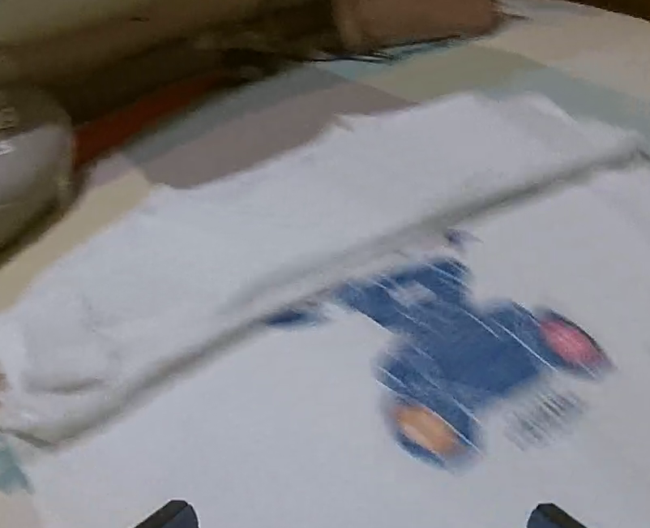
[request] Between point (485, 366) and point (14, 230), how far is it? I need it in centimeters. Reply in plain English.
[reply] The distance from point (14, 230) to point (485, 366) is 40.9 centimeters.
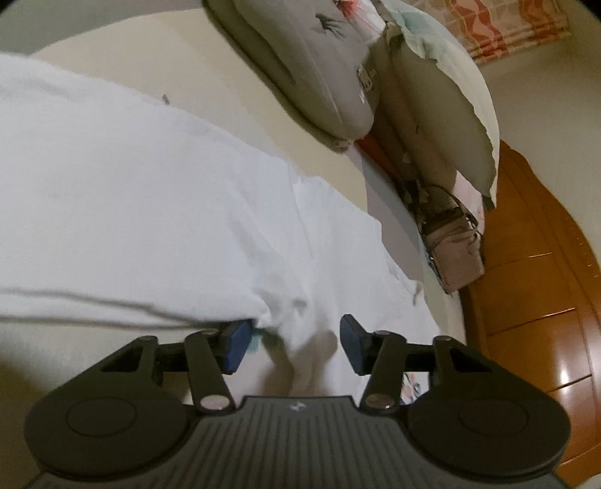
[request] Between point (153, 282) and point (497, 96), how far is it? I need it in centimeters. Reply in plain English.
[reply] The distance from point (497, 96) to point (153, 282) is 264.4 centimeters.
